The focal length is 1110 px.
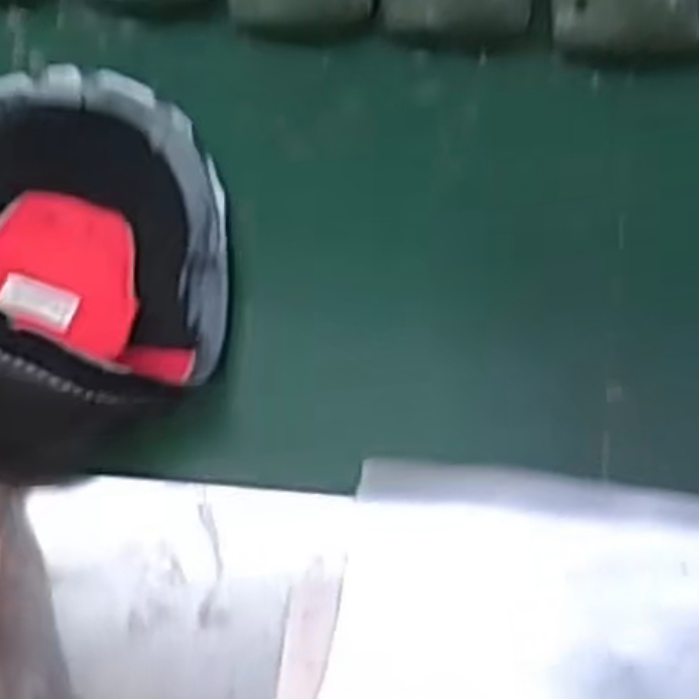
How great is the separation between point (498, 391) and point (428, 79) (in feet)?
0.64

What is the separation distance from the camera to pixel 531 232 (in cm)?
59.9

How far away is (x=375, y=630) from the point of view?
504 millimetres

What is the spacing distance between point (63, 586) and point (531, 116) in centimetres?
34.5

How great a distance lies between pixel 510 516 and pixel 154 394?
7.21 inches

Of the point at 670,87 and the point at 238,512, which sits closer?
the point at 238,512

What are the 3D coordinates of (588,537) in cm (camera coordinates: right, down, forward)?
(10.9, 8.5, 49.9)

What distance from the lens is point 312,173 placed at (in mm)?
630

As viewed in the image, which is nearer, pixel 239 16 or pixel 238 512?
pixel 238 512

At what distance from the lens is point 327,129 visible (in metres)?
0.64

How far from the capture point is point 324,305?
604 millimetres

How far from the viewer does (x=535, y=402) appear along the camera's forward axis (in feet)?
1.85

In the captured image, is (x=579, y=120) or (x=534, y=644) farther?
(x=579, y=120)

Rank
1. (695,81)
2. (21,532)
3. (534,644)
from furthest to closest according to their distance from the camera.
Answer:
1. (695,81)
2. (21,532)
3. (534,644)

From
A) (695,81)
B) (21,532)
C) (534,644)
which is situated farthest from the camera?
(695,81)

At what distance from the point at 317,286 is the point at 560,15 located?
0.21 m

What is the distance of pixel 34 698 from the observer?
0.53 meters

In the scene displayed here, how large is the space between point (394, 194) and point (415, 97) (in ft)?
0.20

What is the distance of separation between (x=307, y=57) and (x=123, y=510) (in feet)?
0.92

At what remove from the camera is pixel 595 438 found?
54.9cm

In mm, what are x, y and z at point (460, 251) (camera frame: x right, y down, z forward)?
(62, -54, 607)

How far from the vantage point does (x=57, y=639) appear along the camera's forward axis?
52.8 centimetres

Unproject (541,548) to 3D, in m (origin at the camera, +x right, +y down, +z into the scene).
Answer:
(0.087, 0.090, 0.499)
